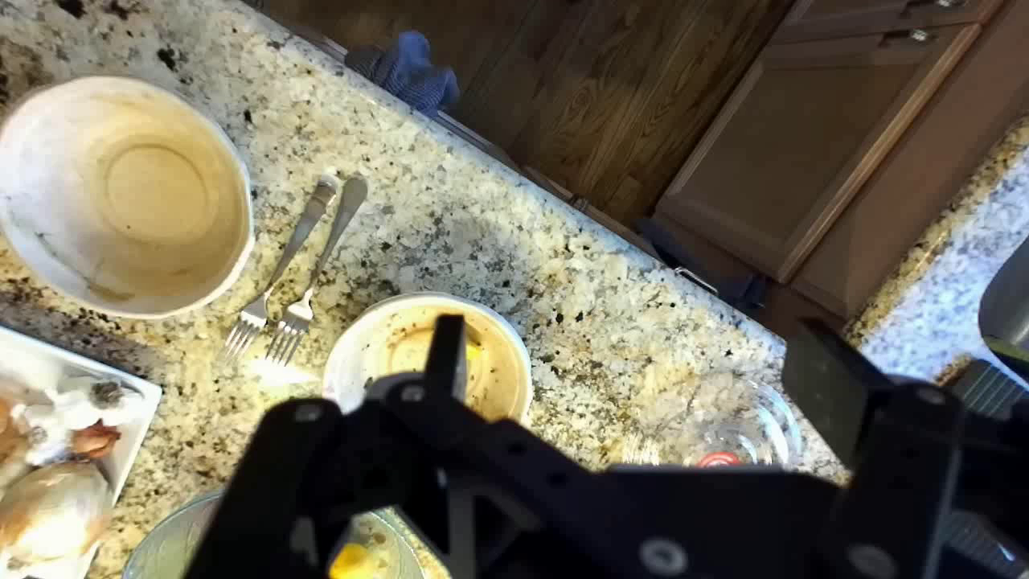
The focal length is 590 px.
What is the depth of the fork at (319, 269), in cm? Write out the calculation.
Real size ≈ 21.1 cm
Opposite edges: (275, 363), (362, 180)
Apparent size = √((362 - 275)² + (363 - 180)²) = 203 px
Distance = focal length · real size / apparent size = 590 · 21.1 / 203 = 61.3 cm
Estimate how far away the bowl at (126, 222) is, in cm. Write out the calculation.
Real size ≈ 19.9 cm
Opposite edges: (126, 78), (126, 316)
Apparent size = 316 - 78 = 238 px
Distance = focal length · real size / apparent size = 590 · 19.9 / 238 = 49.3 cm
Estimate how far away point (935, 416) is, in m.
0.109
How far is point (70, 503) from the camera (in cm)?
54.6
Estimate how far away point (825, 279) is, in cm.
80.3
